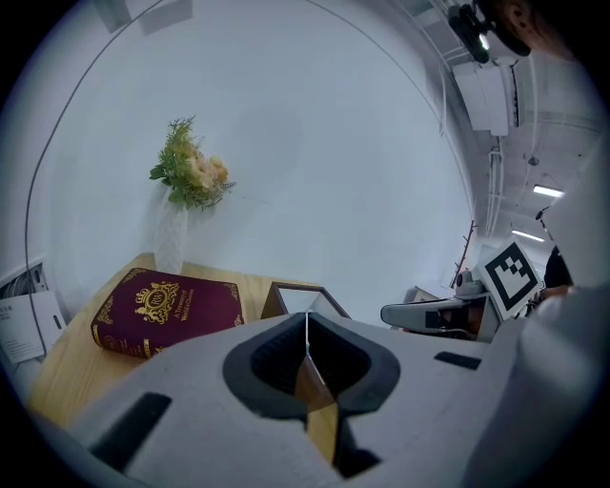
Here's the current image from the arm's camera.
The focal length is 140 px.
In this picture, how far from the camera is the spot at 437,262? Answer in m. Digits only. 1.137
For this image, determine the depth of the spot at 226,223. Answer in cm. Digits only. 37.0
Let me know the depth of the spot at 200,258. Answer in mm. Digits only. 362
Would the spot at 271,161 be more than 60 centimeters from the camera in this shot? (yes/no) No.
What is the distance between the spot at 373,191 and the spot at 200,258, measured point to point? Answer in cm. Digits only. 66.8
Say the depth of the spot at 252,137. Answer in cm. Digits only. 33.3
